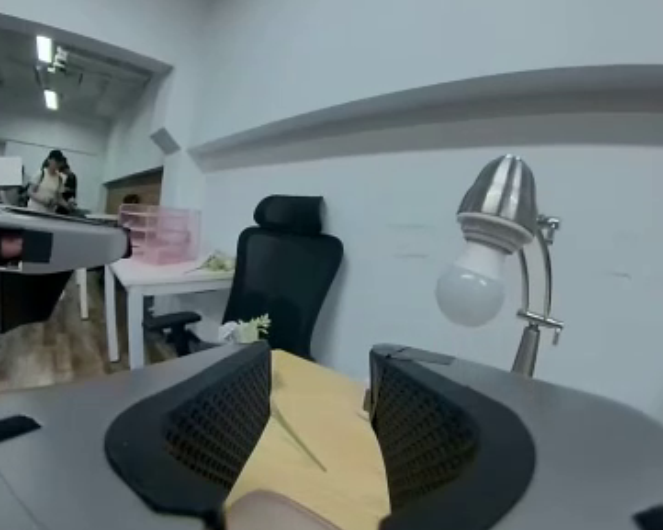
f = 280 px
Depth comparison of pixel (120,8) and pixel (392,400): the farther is pixel (120,8).
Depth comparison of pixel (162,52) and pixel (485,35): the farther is pixel (162,52).
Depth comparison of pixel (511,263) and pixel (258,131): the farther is pixel (258,131).
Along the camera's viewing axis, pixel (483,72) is 560 mm out.
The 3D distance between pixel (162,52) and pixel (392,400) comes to 2359 mm.
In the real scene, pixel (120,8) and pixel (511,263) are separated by 2615 mm, point to point.
